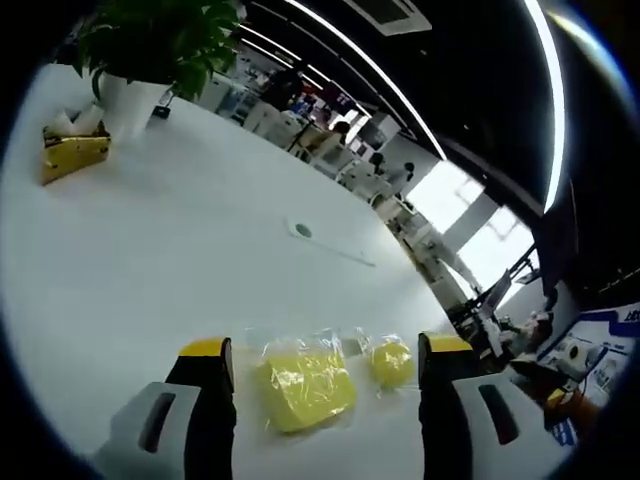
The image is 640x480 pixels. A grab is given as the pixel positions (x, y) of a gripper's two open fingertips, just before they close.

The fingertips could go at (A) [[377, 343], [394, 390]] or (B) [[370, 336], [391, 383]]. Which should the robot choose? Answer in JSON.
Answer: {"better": "A", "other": "finger_hits_object"}

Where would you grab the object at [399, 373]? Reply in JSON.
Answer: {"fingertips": [[374, 343], [397, 389]]}

